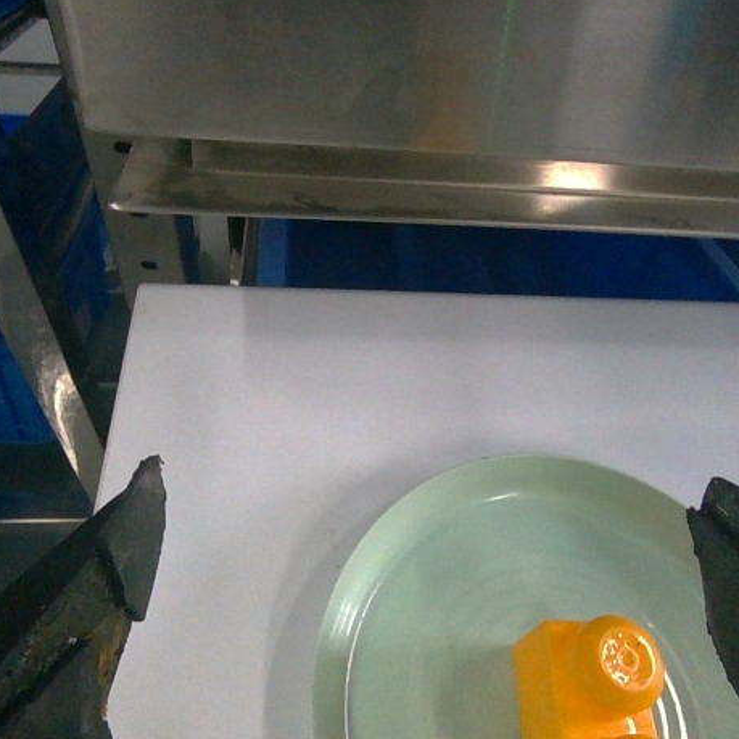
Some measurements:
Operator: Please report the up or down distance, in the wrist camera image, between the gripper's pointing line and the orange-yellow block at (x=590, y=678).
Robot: I'd say 9.9 cm down.
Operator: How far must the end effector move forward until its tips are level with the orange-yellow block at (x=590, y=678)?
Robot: Estimated 3.7 cm.
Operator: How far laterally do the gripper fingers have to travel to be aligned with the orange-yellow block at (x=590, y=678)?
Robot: Best guess: 5.5 cm to the right.
